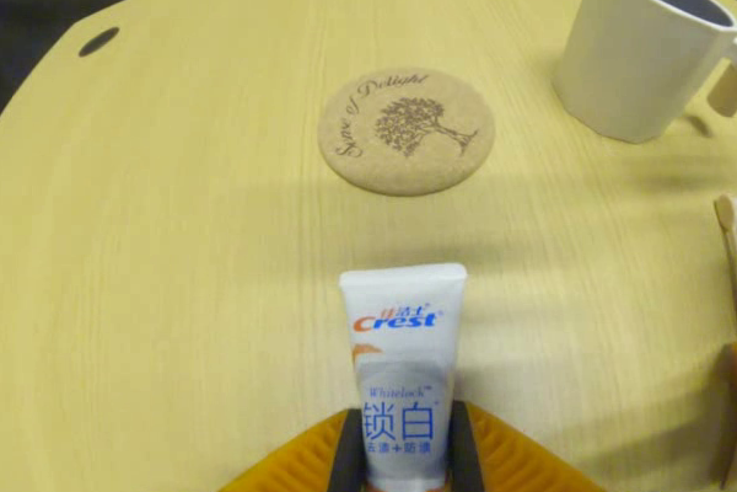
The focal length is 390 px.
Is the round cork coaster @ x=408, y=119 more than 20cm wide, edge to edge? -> no
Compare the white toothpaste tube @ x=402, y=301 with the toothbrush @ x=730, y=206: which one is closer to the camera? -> white toothpaste tube
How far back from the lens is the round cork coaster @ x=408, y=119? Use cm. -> 18.9
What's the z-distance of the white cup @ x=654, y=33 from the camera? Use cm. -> 12.1
